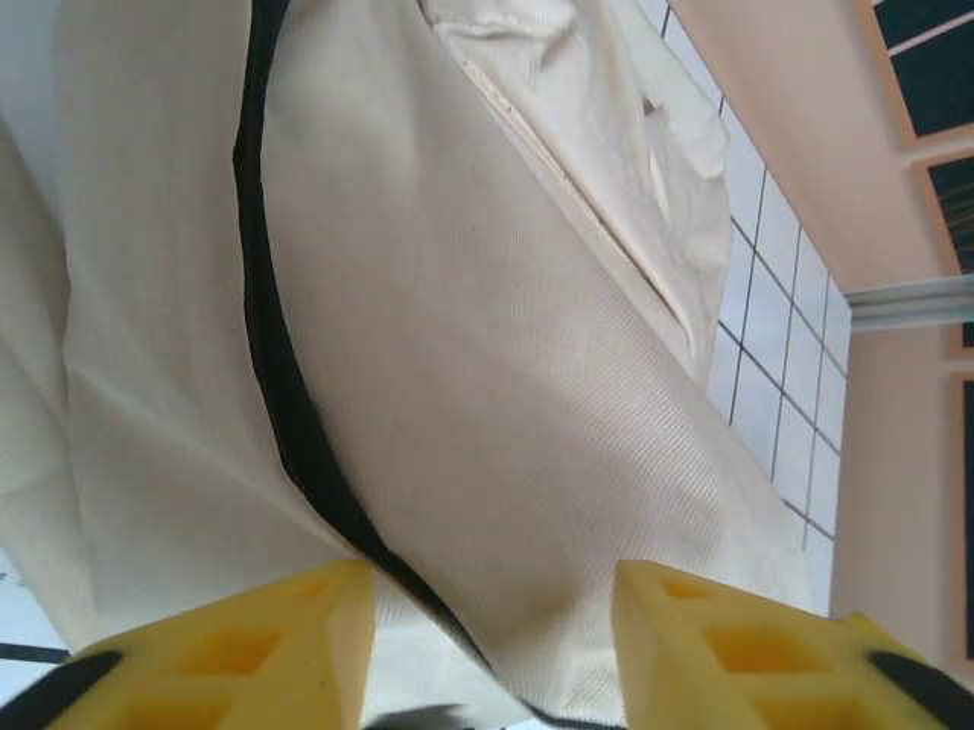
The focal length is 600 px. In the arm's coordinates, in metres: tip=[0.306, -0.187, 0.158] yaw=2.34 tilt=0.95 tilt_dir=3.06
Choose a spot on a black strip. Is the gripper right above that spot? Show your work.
Black strip: at (306, 452)
Where the gripper would land: (465, 580)
Gap right in the image: about -0.014 m
Gap up in the image: about 0.020 m
Image right, in the arm's axes = (cos(yaw), sin(yaw)) = (cos(2.34), sin(2.34)) = (-0.696, 0.718)
Image up, in the arm's axes = (-sin(yaw), cos(yaw)) = (-0.718, -0.696)
Move = gap right * image right + gap up * image up = -0.014 * (-0.696, 0.718) + 0.020 * (-0.718, -0.696) = (-0.005, -0.024) m
Target = tip + move = (0.306, -0.187) + (-0.005, -0.024) = (0.301, -0.211) m
Length of the move = sqrt((-0.005)^2 + (-0.024)^2) = 0.025 m
Lined up (within 0.02 m)? 0.025 >= 0.02, so no
